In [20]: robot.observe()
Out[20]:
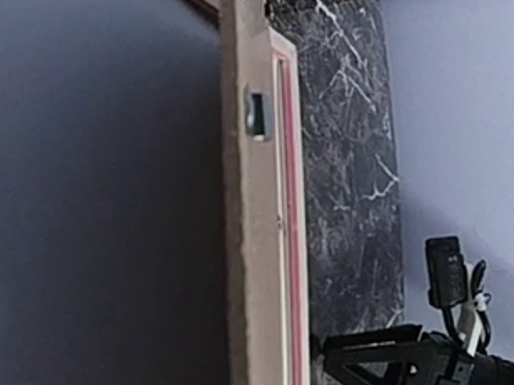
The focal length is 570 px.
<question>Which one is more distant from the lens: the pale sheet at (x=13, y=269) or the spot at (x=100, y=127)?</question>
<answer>The spot at (x=100, y=127)</answer>
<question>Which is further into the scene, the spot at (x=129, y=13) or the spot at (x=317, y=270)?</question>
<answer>The spot at (x=317, y=270)</answer>
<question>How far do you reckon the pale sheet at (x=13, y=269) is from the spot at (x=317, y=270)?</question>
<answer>Approximately 30 cm</answer>
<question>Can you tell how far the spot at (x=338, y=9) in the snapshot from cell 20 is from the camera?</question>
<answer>Approximately 58 cm</answer>
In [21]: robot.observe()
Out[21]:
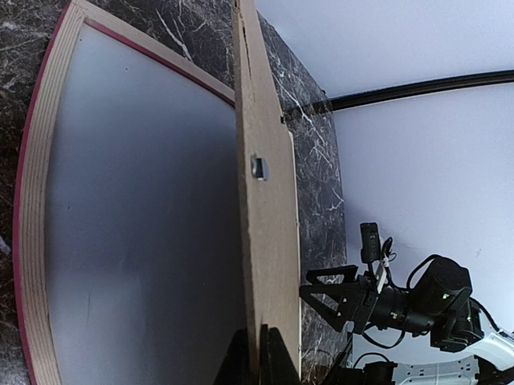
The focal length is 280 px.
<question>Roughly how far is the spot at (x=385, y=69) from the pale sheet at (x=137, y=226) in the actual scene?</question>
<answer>Approximately 74 cm</answer>
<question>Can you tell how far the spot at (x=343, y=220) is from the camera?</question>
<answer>Approximately 70 cm</answer>
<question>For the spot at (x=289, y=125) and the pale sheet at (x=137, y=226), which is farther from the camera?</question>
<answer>The spot at (x=289, y=125)</answer>
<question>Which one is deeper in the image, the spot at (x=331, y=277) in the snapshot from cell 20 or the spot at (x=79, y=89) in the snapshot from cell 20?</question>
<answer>The spot at (x=331, y=277) in the snapshot from cell 20</answer>
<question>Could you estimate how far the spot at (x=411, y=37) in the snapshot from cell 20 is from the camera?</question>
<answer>Approximately 84 cm</answer>
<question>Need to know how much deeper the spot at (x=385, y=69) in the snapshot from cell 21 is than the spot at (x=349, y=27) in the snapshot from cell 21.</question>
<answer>Approximately 16 cm</answer>
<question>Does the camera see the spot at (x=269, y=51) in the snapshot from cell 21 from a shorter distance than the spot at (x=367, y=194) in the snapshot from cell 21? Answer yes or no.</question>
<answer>Yes</answer>
